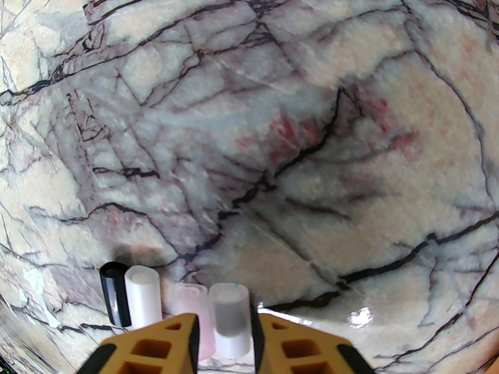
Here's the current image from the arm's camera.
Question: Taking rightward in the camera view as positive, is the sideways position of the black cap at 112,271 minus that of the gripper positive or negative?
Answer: Negative.

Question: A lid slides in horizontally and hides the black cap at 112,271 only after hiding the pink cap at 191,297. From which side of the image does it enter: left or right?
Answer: Right.

